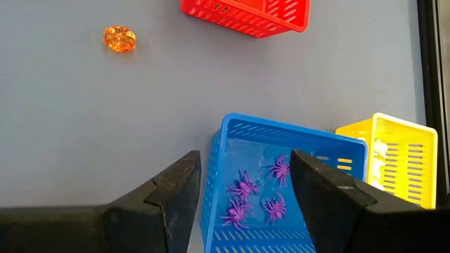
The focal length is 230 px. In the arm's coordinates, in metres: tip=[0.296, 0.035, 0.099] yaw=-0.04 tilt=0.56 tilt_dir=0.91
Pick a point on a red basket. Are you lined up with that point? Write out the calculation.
Red basket: at (261, 18)
Going straight down, the gripper lands at: (193, 156)
Error right in the picture ≈ 0.044 m
Error up in the picture ≈ 0.115 m
Picture right, in the arm's axes = (cos(yaw), sin(yaw)) = (cos(-0.04), sin(-0.04)) = (0.999, -0.040)
Picture up, in the arm's axes = (-sin(yaw), cos(yaw)) = (0.040, 0.999)
Move = error right × picture right + error up × picture up = 0.044 × (0.999, -0.040) + 0.115 × (0.040, 0.999) = (0.049, 0.113) m
Target = tip + move = (0.296, 0.035) + (0.049, 0.113) = (0.345, 0.148) m
Length of the move = √(0.049² + 0.113²) = 0.123 m
Lined up (within 0.02 m)? 0.123 ≥ 0.02, so no
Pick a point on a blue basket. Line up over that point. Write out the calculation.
Blue basket: at (252, 140)
Going straight down, the gripper lands at: (193, 156)
Error right in the picture ≈ 0.058 m
Error up in the picture ≈ 0.015 m
Picture right, in the arm's axes = (cos(yaw), sin(yaw)) = (cos(-0.04), sin(-0.04)) = (0.999, -0.040)
Picture up, in the arm's axes = (-sin(yaw), cos(yaw)) = (0.040, 0.999)
Move = error right × picture right + error up × picture up = 0.058 × (0.999, -0.040) + 0.015 × (0.040, 0.999) = (0.059, 0.013) m
Target = tip + move = (0.296, 0.035) + (0.059, 0.013) = (0.355, 0.048) m
Length of the move = √(0.059² + 0.013²) = 0.060 m
Already lined up (within 0.02 m)? 0.060 ≥ 0.02, so no
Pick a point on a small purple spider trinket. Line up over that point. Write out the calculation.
Small purple spider trinket: at (280, 169)
Going straight down, the gripper lands at: (193, 156)
Error right in the picture ≈ 0.094 m
Error up in the picture ≈ -0.014 m
Picture right, in the arm's axes = (cos(yaw), sin(yaw)) = (cos(-0.04), sin(-0.04)) = (0.999, -0.040)
Picture up, in the arm's axes = (-sin(yaw), cos(yaw)) = (0.040, 0.999)
Move = error right × picture right + error up × picture up = 0.094 × (0.999, -0.040) + (-0.014) × (0.040, 0.999) = (0.093, -0.018) m
Target = tip + move = (0.296, 0.035) + (0.093, -0.018) = (0.389, 0.017) m
Length of the move = √(0.093² + (-0.018)²) = 0.095 m
Already lined up (within 0.02 m)? 0.095 ≥ 0.02, so no
